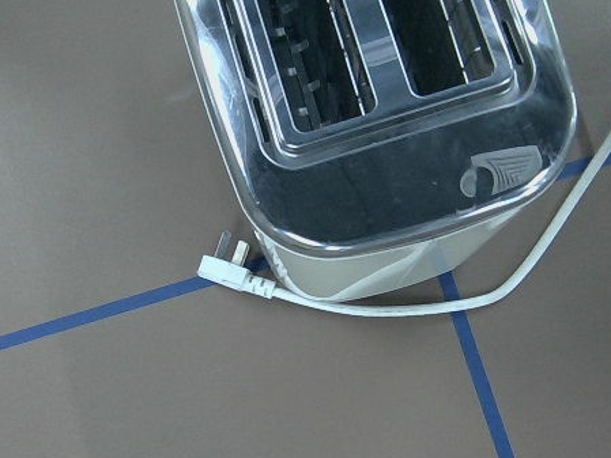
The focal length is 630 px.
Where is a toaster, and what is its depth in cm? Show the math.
Position in the image: (389, 117)
Edge pixels: (222, 153), (562, 56)
Apparent span = sqrt((562 - 222)**2 + (153 - 56)**2) = 354 px
Physical span ~ 15.0 cm
Distance from the camera = focal length * physical span / apparent span = 630 * 15.0 / 354 = 26.7 cm
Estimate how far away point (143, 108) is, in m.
0.473
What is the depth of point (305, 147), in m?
0.271
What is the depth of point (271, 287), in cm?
42.9
